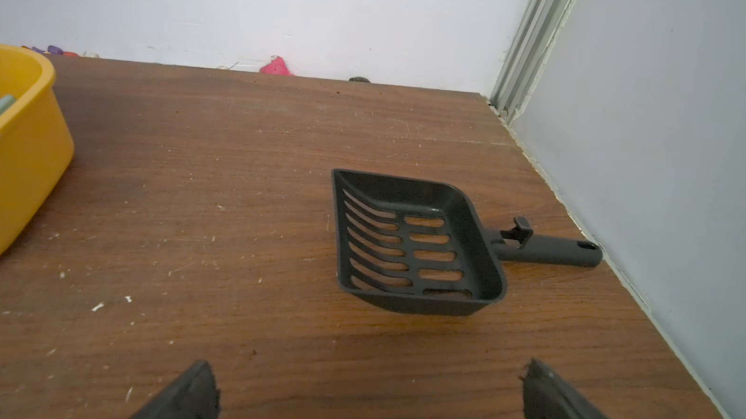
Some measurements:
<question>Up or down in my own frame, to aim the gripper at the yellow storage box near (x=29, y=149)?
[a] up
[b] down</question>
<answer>[a]</answer>
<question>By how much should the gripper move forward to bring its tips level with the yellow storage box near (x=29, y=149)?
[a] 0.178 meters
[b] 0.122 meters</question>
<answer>[b]</answer>
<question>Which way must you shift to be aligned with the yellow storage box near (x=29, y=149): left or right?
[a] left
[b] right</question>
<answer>[a]</answer>
